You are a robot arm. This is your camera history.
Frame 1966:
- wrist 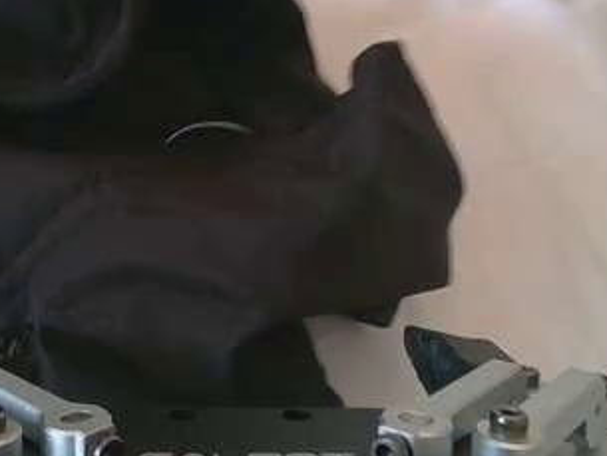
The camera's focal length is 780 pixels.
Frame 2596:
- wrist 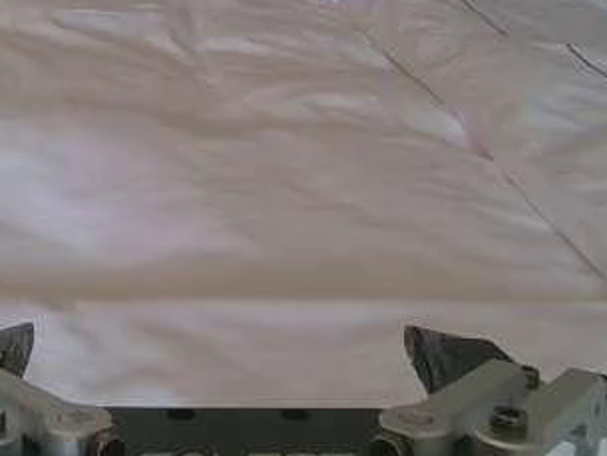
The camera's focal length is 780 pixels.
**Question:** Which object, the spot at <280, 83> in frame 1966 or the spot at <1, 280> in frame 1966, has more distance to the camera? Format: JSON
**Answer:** {"answer": "spot at <280, 83> in frame 1966"}

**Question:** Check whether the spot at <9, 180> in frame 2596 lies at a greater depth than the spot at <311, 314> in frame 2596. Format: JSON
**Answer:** {"answer": true}

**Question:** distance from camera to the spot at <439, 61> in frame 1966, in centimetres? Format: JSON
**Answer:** {"answer_cm": 45.0}

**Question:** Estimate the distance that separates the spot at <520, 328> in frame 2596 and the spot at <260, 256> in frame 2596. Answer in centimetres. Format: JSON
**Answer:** {"answer_cm": 16.9}

